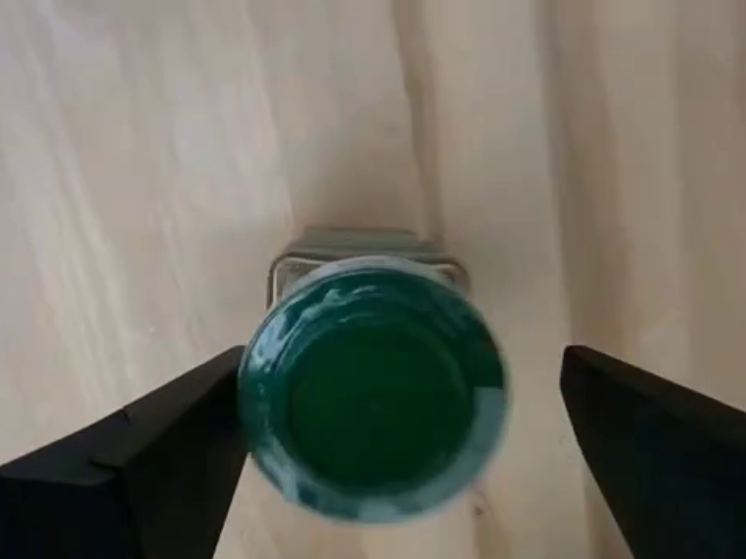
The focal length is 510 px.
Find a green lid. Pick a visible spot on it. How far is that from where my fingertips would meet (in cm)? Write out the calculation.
Where the fingertips would meet: at (409, 376), depth ≈ 11.0 cm
Green lid: at (374, 390), depth ≈ 8.0 cm
Forward = object depth - fingertip depth = 8.0 - 11.0 = -3.0 cm
Right of the fingertips ≈ -0.8 cm
Down from the fingertips ≈ -0.3 cm
Straight-line distance = √(forward² + right² + down²) = √((-3.0)² + (-0.8)² + (-0.3)²) = 3.1 cm
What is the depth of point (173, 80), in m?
0.17
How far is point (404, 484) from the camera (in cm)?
8.2
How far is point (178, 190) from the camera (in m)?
0.18
